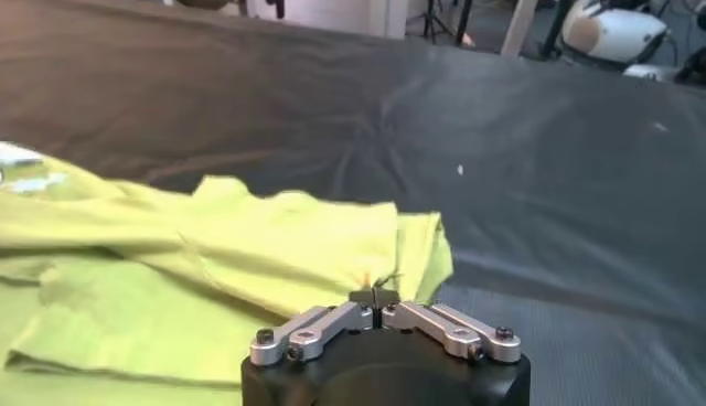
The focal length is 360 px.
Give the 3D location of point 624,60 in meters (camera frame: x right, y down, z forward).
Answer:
(1.681, -0.926, 2.235)

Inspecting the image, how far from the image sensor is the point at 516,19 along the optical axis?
4.078 ft

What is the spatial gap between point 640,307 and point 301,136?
317 mm

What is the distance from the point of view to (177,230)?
0.862 ft

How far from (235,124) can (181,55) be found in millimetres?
176

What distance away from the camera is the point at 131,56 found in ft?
1.53

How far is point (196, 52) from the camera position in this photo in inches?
18.87

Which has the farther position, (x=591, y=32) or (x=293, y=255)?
(x=591, y=32)

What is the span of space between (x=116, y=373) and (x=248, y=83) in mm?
327

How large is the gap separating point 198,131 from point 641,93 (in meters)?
0.54

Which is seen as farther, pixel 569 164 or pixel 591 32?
pixel 591 32

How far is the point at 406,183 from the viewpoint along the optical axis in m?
0.33

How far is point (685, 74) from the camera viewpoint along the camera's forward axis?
1.54m

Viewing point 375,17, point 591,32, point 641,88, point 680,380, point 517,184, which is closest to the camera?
point 680,380

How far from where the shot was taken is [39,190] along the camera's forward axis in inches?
11.03

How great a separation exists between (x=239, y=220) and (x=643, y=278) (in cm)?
30.8

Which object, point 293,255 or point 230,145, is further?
point 230,145

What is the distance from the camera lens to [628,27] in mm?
2131

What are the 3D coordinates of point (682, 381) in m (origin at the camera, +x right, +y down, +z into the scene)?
(0.204, 0.107, 0.225)

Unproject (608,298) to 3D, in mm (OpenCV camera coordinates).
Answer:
(184, 65, 261)

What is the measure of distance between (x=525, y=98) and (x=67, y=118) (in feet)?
1.68

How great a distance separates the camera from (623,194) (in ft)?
1.10

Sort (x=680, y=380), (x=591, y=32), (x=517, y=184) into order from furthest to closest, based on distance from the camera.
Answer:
1. (x=591, y=32)
2. (x=517, y=184)
3. (x=680, y=380)
